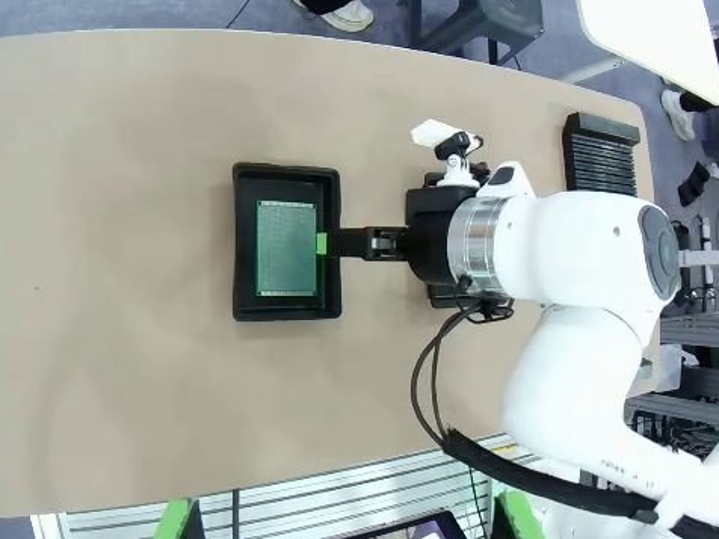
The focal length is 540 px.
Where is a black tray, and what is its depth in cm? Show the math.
Pixel: (278, 287)
Opposite edges: (286, 166), (286, 319)
Apparent size = 319 - 166 = 153 px
Physical size ≈ 19.0 cm
Distance from the camera = focal length * physical size / apparent size = 540 * 19.0 / 153 = 67.1 cm
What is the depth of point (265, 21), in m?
1.48
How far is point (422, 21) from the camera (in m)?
1.68
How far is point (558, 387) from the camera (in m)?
0.38
